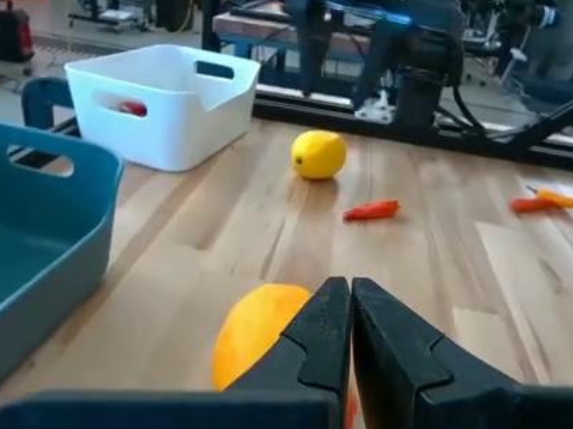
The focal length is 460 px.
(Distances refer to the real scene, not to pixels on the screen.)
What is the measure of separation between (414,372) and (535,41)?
4.211 meters

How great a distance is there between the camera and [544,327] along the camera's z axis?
30.4cm

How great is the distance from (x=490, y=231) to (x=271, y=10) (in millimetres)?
1617

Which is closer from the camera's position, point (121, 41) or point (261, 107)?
point (261, 107)

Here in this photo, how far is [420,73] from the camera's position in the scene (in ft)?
1.895

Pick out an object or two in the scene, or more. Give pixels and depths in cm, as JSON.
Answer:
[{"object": "white bin", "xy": [162, 99], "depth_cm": 41.2}]

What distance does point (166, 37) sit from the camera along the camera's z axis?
16.301 ft

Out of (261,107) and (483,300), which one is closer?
(483,300)

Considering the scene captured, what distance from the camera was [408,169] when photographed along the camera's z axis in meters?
0.529

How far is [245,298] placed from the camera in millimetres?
226

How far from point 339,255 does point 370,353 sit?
278mm

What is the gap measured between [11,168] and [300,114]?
392 millimetres

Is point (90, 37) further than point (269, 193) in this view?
Yes

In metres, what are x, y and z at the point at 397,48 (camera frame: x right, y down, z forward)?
(0.095, -0.141, 0.384)

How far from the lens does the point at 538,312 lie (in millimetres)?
316

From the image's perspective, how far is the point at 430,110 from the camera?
59.3cm

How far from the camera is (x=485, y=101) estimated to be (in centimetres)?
372.7

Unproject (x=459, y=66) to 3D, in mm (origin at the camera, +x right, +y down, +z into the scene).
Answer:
(215, -184, 557)
